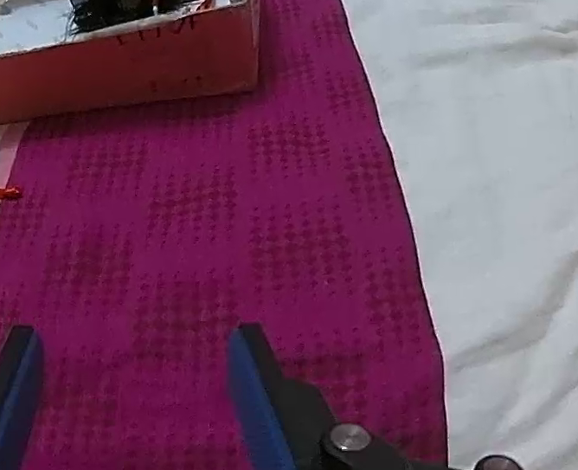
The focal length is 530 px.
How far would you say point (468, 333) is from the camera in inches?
7.08

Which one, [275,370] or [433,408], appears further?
[433,408]

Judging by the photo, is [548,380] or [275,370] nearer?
[275,370]

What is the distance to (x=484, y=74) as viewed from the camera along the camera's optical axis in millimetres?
262

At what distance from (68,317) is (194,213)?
6.5cm

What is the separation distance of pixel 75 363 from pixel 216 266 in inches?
2.48

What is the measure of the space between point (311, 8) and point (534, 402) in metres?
0.246

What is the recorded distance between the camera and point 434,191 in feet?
0.715

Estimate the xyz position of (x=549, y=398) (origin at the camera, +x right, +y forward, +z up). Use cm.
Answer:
(9.5, 16.6, -5.6)

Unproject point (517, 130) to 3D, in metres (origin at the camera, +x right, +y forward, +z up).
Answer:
(0.114, 0.238, 0.047)

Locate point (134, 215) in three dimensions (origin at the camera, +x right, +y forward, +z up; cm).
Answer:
(-6.4, 21.3, 0.8)

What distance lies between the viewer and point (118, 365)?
0.569ft

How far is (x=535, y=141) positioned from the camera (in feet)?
0.768

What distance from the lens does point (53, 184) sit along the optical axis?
0.223 meters

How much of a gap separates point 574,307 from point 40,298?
0.680 feet

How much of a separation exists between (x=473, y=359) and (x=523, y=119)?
0.424 ft

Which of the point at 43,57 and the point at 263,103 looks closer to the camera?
the point at 43,57

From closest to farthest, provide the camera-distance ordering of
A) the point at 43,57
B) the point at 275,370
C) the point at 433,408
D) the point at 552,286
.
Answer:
the point at 275,370, the point at 433,408, the point at 552,286, the point at 43,57

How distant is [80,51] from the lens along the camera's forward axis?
221 millimetres

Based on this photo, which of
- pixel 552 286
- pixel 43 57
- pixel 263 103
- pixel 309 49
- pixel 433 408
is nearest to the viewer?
pixel 433 408

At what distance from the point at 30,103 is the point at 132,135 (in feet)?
0.193

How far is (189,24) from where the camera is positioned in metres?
0.226

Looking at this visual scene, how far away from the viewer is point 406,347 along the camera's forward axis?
178 millimetres
